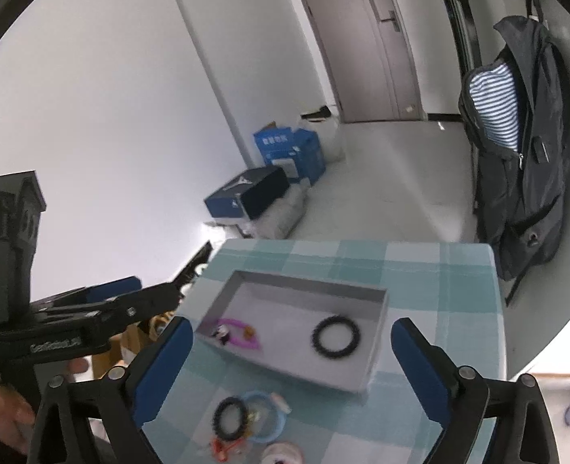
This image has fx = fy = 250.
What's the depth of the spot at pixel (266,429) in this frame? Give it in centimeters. The depth is 18.8 cm.
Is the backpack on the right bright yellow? No, the backpack is dark grey or black.
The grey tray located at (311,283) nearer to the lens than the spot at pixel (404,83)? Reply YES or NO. YES.
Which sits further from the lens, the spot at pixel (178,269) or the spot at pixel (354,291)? That's the spot at pixel (178,269).
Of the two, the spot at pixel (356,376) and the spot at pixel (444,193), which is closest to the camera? The closer one is the spot at pixel (356,376).
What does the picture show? Two curved gripper fingers are in front of a table with a shallow tray and several coloured rings, with a camera at the left and a backpack at the right.
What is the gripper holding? Nothing.
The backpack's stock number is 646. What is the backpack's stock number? 646
